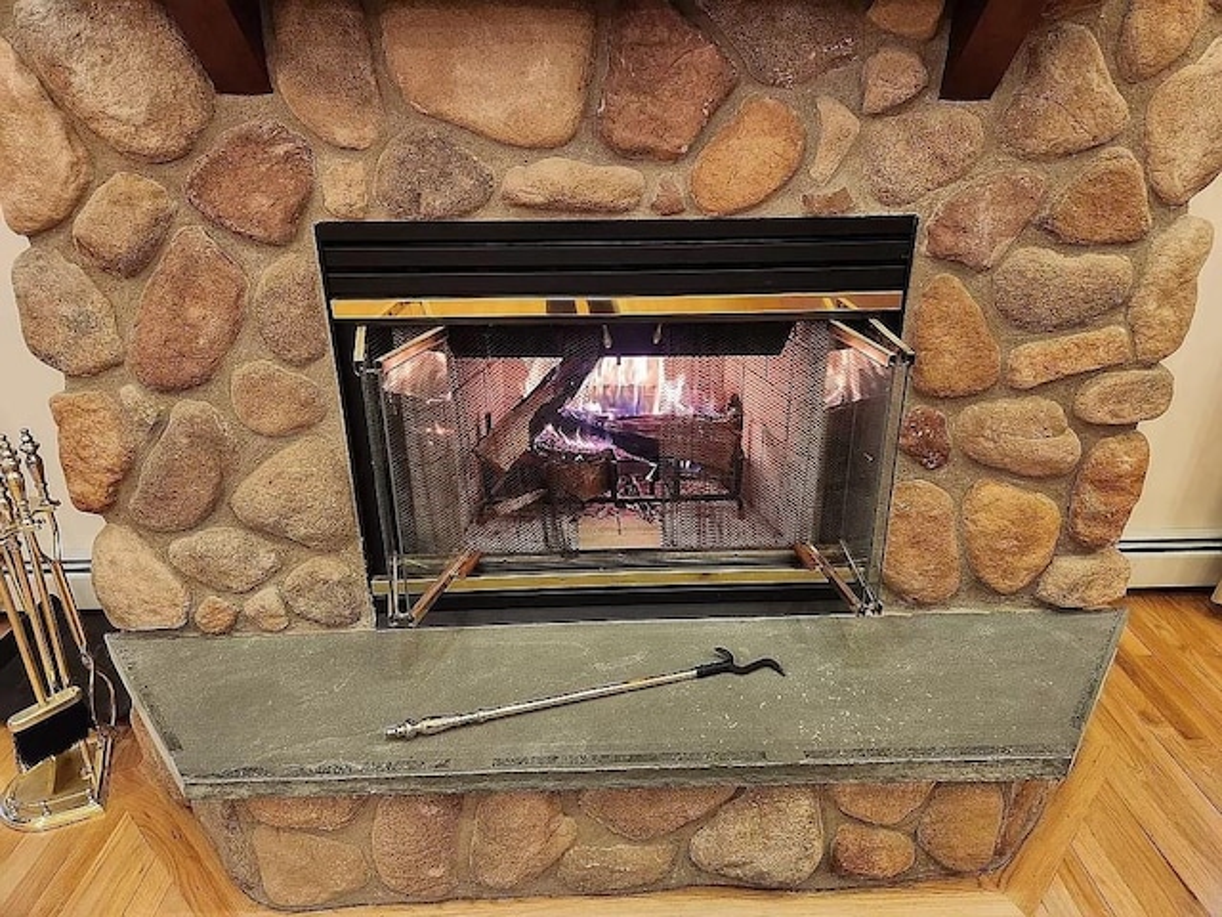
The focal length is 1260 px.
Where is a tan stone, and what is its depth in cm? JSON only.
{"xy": [652, 809], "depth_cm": 202.6}
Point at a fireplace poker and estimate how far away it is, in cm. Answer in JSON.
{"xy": [577, 696], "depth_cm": 209.3}
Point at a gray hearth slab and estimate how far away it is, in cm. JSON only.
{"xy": [621, 740], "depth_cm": 201.0}
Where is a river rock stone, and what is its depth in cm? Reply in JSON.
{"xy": [188, 314], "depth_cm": 205.3}
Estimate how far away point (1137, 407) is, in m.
2.152
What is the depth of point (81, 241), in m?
2.001
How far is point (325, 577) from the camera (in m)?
2.251
